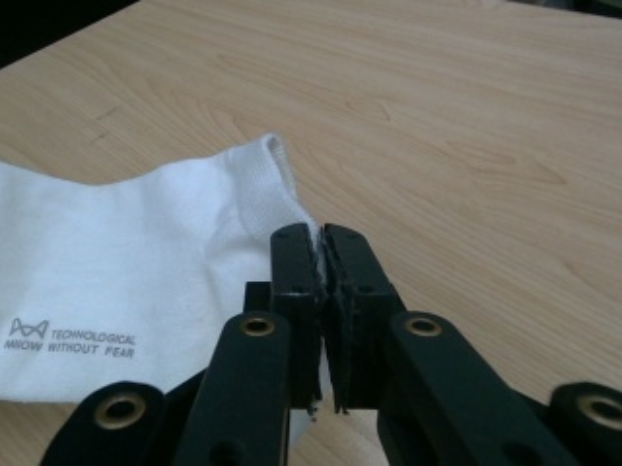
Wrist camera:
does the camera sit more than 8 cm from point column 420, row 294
yep

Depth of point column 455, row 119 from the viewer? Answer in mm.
252 mm

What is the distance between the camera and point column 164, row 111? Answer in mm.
275 mm

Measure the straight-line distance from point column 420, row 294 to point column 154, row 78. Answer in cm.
24.8 cm

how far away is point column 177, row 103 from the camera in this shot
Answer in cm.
28.1 cm

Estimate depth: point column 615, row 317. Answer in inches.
6.6 in

